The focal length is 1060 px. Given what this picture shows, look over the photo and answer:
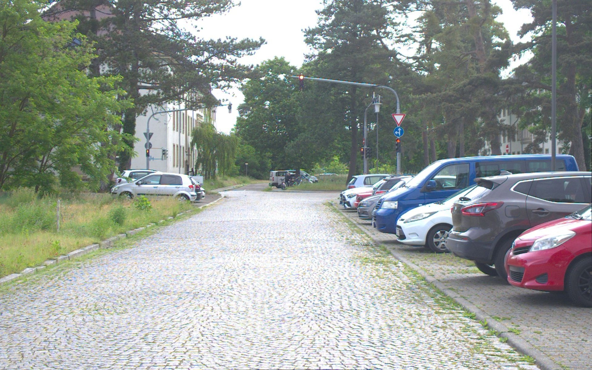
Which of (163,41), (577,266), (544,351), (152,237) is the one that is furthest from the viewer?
(163,41)

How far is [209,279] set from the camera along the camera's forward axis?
15.0 m

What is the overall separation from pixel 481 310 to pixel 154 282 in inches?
188

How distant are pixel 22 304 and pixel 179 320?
8.50 feet

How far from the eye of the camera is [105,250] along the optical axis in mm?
21940

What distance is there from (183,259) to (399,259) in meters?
4.22

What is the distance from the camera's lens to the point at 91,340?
9.70 meters

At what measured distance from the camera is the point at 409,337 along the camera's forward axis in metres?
10.0

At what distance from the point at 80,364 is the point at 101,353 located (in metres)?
0.57

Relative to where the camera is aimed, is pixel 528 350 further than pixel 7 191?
No

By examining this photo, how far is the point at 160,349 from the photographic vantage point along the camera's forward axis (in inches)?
357

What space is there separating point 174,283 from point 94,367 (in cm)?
636

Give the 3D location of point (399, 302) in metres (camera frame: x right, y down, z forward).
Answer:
(1.30, 1.48, 12.94)

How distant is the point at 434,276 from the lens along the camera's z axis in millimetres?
16493

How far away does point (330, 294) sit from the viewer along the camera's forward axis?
1328cm

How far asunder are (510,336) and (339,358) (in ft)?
7.45

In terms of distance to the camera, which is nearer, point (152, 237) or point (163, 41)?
point (152, 237)

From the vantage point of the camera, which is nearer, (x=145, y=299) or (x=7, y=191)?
(x=145, y=299)

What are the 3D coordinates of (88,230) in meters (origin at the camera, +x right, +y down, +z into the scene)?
(-4.61, 1.10, 23.69)

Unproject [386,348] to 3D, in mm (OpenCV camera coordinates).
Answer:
(812, 1465, 9287)

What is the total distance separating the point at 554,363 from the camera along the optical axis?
8833 mm

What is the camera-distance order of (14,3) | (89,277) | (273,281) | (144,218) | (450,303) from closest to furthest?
1. (450,303)
2. (273,281)
3. (89,277)
4. (144,218)
5. (14,3)

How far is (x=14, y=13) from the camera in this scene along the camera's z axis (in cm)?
4318
